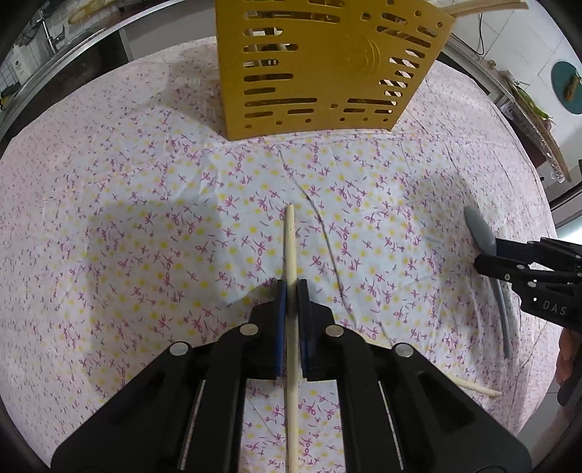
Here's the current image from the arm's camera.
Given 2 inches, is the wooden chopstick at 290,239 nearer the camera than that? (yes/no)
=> No.
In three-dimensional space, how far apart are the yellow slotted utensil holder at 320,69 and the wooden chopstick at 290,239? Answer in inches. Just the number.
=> 4.2
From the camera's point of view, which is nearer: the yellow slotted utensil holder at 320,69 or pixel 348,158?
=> yellow slotted utensil holder at 320,69
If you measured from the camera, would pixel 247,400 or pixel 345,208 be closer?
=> pixel 247,400
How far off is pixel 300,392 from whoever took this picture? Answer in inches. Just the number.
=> 4.1
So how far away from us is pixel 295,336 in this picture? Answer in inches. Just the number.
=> 4.5
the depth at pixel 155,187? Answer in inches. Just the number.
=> 5.1
